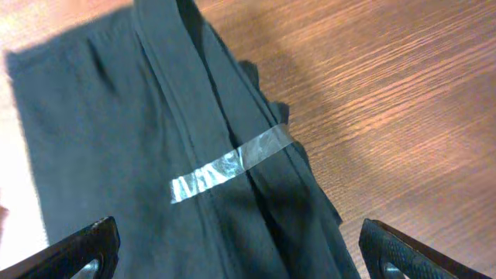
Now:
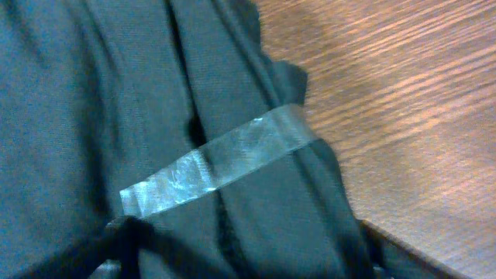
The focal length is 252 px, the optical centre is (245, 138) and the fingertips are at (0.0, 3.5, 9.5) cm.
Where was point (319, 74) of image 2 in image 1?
[296, 99]
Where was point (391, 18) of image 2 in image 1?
[341, 61]
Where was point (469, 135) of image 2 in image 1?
[388, 135]
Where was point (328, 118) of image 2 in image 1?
[304, 128]
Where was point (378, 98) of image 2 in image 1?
[334, 114]
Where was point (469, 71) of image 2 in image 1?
[389, 96]
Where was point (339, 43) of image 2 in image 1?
[309, 77]
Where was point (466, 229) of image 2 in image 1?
[385, 192]
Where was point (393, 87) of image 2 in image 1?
[343, 106]
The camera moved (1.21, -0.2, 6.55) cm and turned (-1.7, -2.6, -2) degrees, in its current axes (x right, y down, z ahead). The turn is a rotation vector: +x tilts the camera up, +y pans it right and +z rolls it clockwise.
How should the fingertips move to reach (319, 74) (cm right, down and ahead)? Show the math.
Same point in image 1: (296, 99)
Lens distortion: small
Without the rotation = (296, 99) rotated by (1.7, 2.6, 2) degrees = (310, 93)
Disparity in y = 93 - 74 = 19 px
Pixels from centre = 93 - 138 = -45 px
Depth = (focal length * move down - pixels from centre * move ahead) / disparity = (252 * (-0.2) - (-45) * 6.55) / 19 = (-50.4 - (-294.75)) / 19 = 244.35 / 19 = 12.9 cm
Right of the camera = (x - centre x) * depth / focal length = (319 - 245) * 12.9 / 252 = 3.8 cm
Down from the camera = (y - centre y) * depth / focal length = (74 - 138) * 12.9 / 252 = -3.3 cm
From the fingertips = (right, down, depth) - fingertips = (3.8, -3.3, 12.9) - (0.0, 3.5, 9.5) = (3.8, -6.8, 3.4) cm
Would closing now pinch that exact spot? no
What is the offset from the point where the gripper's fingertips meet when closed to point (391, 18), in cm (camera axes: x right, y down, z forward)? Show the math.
Same point in image 1: (341, 61)
Lens distortion: small
Without the rotation = (341, 61) rotated by (1.7, 2.6, 2) degrees = (358, 55)
Disparity in y = 55 - 18 = 37 px
Pixels from centre = 55 - 138 = -83 px
Depth = (focal length * move down - pixels from centre * move ahead) / disparity = (252 * (-0.2) - (-83) * 6.55) / 37 = (-50.4 - (-543.65)) / 37 = 493.25 / 37 = 13.3 cm
Right of the camera = (x - centre x) * depth / focal length = (391 - 245) * 13.3 / 252 = 7.7 cm
Down from the camera = (y - centre y) * depth / focal length = (18 - 138) * 13.3 / 252 = -6.3 cm
From the fingertips = (right, down, depth) - fingertips = (7.7, -6.3, 13.3) - (0.0, 3.5, 9.5) = (7.7, -9.8, 3.8) cm
Would closing now pinch that exact spot? no
